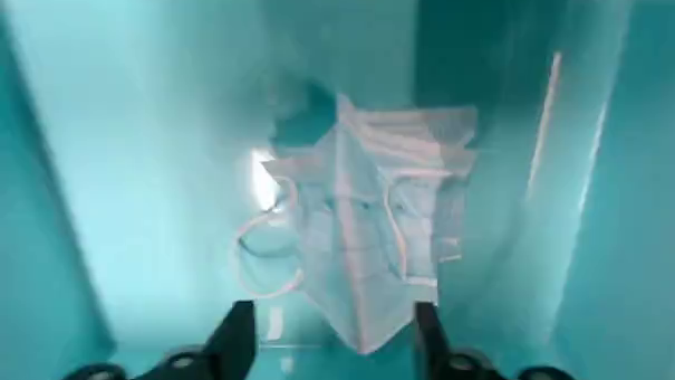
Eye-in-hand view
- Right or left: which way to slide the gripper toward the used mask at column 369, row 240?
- Right.
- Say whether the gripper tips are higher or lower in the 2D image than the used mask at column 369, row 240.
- The gripper tips are lower in the 2D image.
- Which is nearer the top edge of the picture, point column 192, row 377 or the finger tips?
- The finger tips are closer to the top edge than point column 192, row 377.
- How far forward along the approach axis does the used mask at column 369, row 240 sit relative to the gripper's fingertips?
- 6.1 cm ahead.
